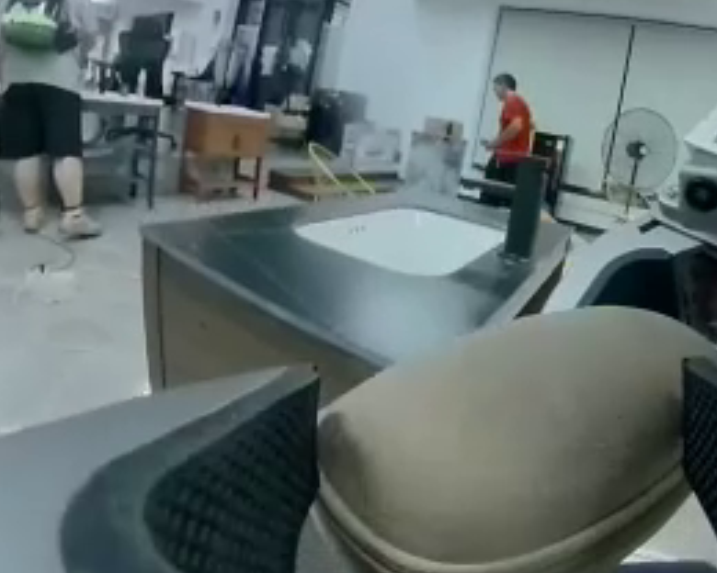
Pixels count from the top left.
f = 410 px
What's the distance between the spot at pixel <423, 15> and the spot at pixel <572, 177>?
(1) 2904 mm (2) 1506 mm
1

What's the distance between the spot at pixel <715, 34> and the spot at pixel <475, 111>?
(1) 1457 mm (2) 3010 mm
2

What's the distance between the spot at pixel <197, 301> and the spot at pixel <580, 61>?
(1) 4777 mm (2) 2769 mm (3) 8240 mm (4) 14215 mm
1

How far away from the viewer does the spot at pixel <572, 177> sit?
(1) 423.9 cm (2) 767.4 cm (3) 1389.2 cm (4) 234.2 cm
1

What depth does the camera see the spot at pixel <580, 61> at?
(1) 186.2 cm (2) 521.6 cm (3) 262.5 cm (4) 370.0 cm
4

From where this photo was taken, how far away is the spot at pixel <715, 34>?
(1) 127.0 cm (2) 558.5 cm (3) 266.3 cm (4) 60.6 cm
3

